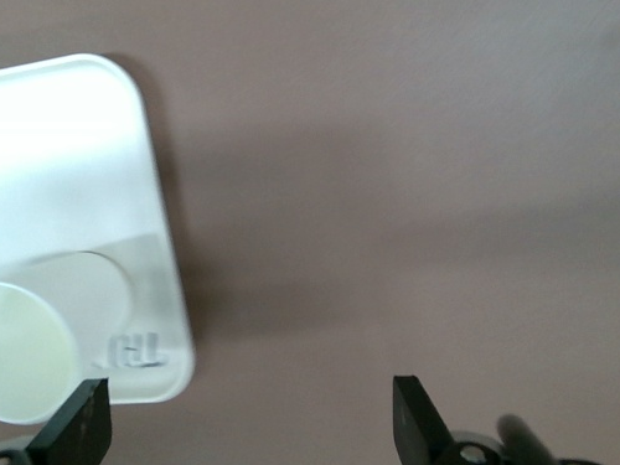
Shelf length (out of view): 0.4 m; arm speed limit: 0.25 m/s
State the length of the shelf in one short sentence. The shelf is 0.4 m long.
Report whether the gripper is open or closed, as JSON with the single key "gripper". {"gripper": "open"}
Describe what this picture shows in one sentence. A white tray with rounded corners and a pale cup at its lower left lie on a plain brownish surface, with two dark gripper fingers at the bottom edge.
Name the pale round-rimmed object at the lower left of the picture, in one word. Cup
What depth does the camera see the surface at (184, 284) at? 11.8 inches
